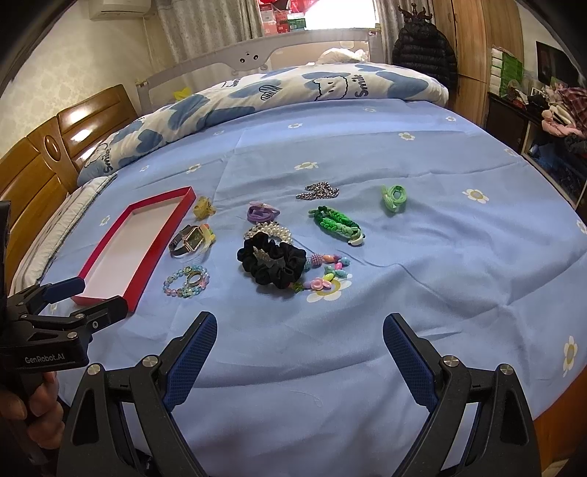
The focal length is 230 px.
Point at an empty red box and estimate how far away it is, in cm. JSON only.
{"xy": [109, 235], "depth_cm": 38.1}
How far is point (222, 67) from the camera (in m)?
1.162
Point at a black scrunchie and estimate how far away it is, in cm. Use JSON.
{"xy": [273, 262], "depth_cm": 25.4}
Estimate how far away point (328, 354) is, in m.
0.177
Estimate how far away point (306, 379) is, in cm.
16.8
